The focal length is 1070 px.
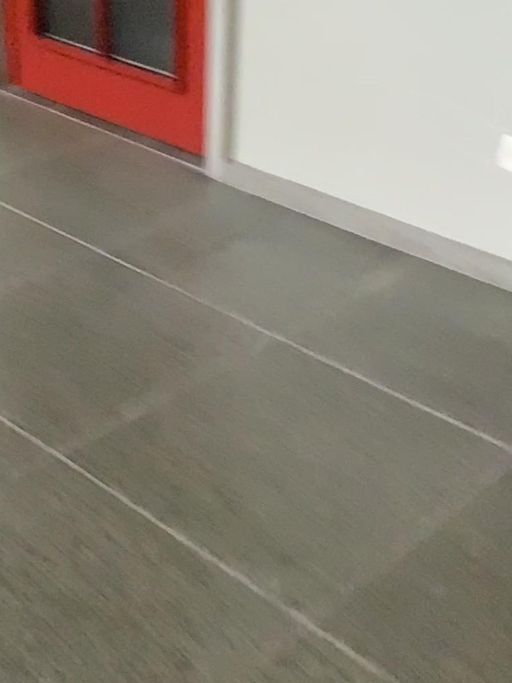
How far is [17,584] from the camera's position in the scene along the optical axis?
6.08 feet

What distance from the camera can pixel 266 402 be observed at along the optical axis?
2373 mm

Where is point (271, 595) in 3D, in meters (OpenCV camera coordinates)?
(0.03, 0.44, 1.86)

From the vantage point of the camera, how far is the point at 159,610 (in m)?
1.82

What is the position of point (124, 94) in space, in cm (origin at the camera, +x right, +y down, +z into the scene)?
(-47, -88, 381)

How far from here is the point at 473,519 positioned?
2.06 metres

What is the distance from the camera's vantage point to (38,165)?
3.57m

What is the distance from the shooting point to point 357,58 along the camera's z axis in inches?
118

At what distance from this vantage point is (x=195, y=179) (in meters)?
3.50

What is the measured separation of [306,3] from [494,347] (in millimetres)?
1152

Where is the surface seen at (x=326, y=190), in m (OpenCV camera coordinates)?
(0.21, -0.45, 3.23)

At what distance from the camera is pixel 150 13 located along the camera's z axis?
13.8 feet

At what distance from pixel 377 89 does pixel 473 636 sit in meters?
1.69

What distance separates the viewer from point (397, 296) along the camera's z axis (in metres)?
2.85
